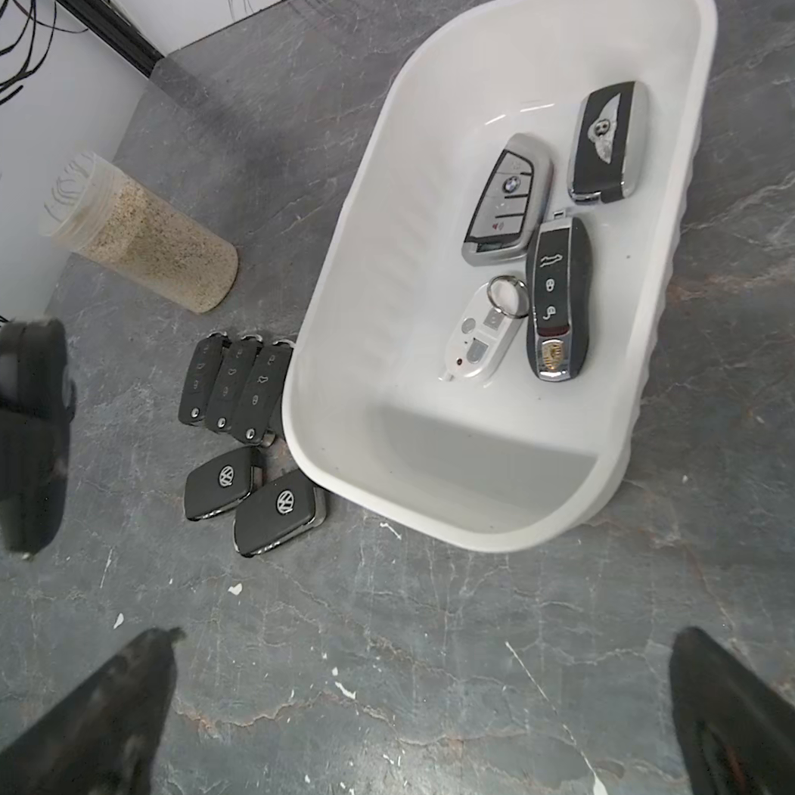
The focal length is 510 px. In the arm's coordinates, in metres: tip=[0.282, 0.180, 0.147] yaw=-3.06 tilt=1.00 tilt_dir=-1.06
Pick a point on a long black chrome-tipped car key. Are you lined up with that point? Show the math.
Long black chrome-tipped car key: at (561, 255)
Where the gripper would land if lowered vertically: (613, 614)
Offset right in the image ≈ 0.001 m
Offset up in the image ≈ 0.145 m
Image right, in the arm's axes = (cos(yaw), sin(yaw)) = (cos(-3.06), sin(-3.06)) = (-0.997, -0.082)
Image up, in the arm's axes = (-sin(yaw), cos(yaw)) = (0.082, -0.997)
Move = offset right · image right + offset up · image up = 0.001 · (-0.997, -0.082) + 0.145 · (0.082, -0.997) = (0.011, -0.145) m
New position = tip + move = (0.282, 0.180) + (0.011, -0.145) = (0.293, 0.035) m
Distance to move = √(0.011² + (-0.145)²) = 0.145 m
Lined up (within 0.02 m)? 0.145 ≥ 0.02, so no
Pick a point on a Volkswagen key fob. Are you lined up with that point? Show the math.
Volkswagen key fob: at (203, 365)
Where the gripper would land if lowered vertically: (613, 614)
Offset right in the image ≈ -0.270 m
Offset up in the image ≈ 0.147 m
Image right, in the arm's axes = (cos(yaw), sin(yaw)) = (cos(-3.06), sin(-3.06)) = (-0.997, -0.082)
Image up, in the arm's axes = (-sin(yaw), cos(yaw)) = (0.082, -0.997)
Move = offset right · image right + offset up · image up = -0.270 · (-0.997, -0.082) + 0.147 · (0.082, -0.997) = (0.281, -0.124) m
New position = tip + move = (0.282, 0.180) + (0.281, -0.124) = (0.563, 0.056) m
Distance to move = √(0.281² + (-0.124)²) = 0.307 m
Lined up (within 0.02 m)? 0.307 ≥ 0.02, so no
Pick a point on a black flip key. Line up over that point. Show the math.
Black flip key: at (284, 510)
Where the gripper would land if lowered vertically: (613, 614)
Offset right in the image ≈ -0.171 m
Offset up in the image ≈ 0.044 m
Image right, in the arm's axes = (cos(yaw), sin(yaw)) = (cos(-3.06), sin(-3.06)) = (-0.997, -0.082)
Image up, in the arm's axes = (-sin(yaw), cos(yaw)) = (0.082, -0.997)
Move = offset right · image right + offset up · image up = -0.171 · (-0.997, -0.082) + 0.044 · (0.082, -0.997) = (0.174, -0.030) m
New position = tip + move = (0.282, 0.180) + (0.174, -0.030) = (0.456, 0.150) m
Distance to move = √(0.174² + (-0.030)²) = 0.177 m
Lined up before moving (within 0.02 m)? 0.177 ≥ 0.02, so no
